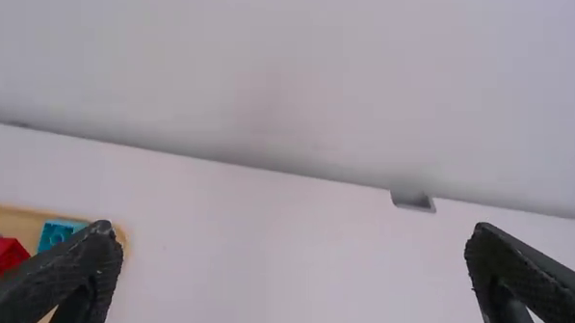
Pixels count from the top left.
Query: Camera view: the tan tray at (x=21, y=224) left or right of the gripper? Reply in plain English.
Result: It's left for the tan tray.
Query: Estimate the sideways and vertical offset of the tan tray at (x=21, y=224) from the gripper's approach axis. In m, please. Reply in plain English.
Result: Shift 0.292 m left and 0.220 m down.
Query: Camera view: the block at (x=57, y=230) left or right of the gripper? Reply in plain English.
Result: It's left for the block at (x=57, y=230).
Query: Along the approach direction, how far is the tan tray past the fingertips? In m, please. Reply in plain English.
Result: Estimated 0.237 m.
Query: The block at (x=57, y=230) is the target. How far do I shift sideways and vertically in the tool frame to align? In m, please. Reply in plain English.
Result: Go 0.241 m left and 0.213 m down.
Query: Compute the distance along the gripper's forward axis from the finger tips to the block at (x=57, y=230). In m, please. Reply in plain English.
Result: That'd be 0.220 m.
